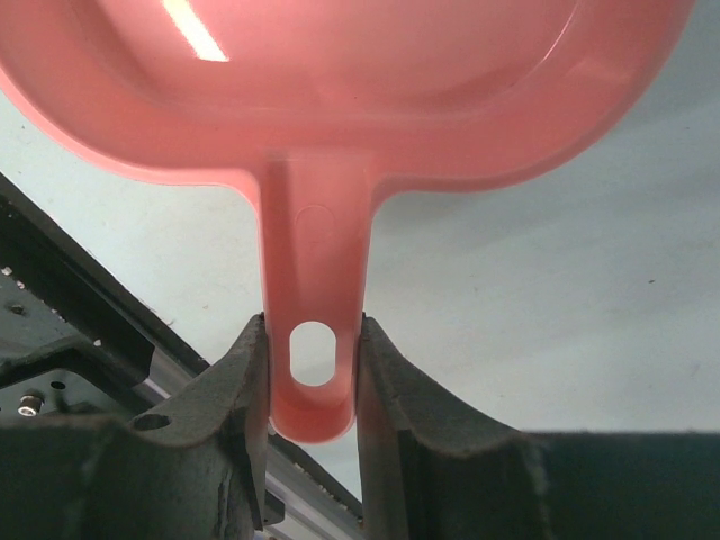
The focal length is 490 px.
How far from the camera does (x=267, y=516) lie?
0.320 m

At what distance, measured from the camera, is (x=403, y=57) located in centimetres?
12.7

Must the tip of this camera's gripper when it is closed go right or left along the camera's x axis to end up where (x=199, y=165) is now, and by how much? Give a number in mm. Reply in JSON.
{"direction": "left", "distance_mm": 22}

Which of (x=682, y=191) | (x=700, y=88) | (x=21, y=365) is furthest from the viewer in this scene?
(x=21, y=365)

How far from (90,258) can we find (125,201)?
44mm

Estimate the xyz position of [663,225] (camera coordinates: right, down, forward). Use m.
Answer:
(0.110, -0.016, 0.185)

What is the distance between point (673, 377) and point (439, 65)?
0.711ft

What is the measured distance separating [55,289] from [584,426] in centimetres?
28.1

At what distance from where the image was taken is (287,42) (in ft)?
0.401

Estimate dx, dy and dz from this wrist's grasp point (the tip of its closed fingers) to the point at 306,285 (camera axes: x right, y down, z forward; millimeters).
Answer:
(0, -13, -28)

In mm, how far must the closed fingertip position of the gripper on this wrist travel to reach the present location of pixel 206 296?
63

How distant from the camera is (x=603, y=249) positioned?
0.191m

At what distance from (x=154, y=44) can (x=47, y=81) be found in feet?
0.096

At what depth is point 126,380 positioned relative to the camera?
21.9 cm

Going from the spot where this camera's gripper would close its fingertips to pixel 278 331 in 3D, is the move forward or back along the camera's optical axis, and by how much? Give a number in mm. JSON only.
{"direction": "back", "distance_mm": 21}

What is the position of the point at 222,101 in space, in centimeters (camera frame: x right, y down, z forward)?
(-3.7, -4.5, 12.7)

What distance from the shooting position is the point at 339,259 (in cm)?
11.9

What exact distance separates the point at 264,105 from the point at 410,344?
130mm

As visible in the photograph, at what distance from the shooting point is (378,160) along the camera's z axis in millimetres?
112

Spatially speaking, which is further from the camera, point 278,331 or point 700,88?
point 700,88

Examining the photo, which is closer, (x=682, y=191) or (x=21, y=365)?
(x=682, y=191)

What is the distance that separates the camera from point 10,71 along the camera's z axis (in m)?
0.090

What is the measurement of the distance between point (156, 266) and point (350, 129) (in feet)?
0.316

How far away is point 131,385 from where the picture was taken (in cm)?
22.3

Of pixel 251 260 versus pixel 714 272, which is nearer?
pixel 251 260

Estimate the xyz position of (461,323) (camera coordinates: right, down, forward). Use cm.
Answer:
(4.4, 2.3, 21.4)

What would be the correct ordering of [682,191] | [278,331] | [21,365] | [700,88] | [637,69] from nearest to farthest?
1. [637,69]
2. [278,331]
3. [700,88]
4. [682,191]
5. [21,365]
